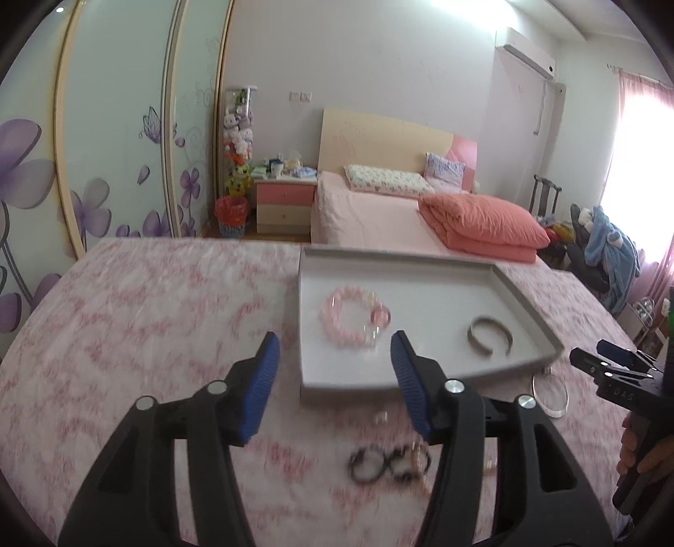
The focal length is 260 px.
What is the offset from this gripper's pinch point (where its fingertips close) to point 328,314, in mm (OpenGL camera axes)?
(-8, -8, -141)

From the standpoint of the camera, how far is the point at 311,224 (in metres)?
1.812

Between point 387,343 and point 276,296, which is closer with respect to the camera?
point 387,343

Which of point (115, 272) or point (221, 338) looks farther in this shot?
point (115, 272)

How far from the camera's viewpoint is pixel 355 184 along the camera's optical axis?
1.702 m

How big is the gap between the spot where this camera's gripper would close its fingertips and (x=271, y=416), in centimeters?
10.5

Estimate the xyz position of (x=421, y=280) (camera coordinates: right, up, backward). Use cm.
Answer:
(12.5, -0.9, -36.5)

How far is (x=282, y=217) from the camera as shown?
6.301 ft

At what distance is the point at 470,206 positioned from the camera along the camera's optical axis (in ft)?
3.786

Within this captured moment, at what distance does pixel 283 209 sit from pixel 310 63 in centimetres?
125.4

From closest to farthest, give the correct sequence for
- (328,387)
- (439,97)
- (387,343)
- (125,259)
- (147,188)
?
1. (328,387)
2. (387,343)
3. (125,259)
4. (147,188)
5. (439,97)

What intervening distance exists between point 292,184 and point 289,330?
1707 millimetres

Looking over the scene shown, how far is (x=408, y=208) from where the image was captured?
5.245ft

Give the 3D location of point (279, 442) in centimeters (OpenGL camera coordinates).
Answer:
(-4.2, -12.6, -16.1)

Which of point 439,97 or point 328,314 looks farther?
point 439,97

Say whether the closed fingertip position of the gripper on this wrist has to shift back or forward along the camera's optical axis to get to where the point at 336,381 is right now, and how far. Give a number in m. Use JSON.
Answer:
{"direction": "forward", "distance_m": 0.085}

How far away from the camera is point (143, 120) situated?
784 mm

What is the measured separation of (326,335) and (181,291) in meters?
0.188

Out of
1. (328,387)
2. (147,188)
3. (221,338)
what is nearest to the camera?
(328,387)

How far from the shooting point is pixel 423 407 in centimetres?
7.0

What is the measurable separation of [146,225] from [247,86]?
128.2cm

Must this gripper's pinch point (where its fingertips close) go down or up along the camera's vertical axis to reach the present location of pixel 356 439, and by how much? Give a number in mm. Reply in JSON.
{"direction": "down", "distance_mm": 93}

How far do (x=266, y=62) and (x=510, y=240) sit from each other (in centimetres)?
213.7

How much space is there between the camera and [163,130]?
3.236 ft

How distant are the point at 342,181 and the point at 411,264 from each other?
5.438 feet

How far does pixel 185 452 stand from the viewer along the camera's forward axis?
134 millimetres

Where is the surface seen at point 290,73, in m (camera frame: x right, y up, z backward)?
(-0.366, 1.601, -1.582)
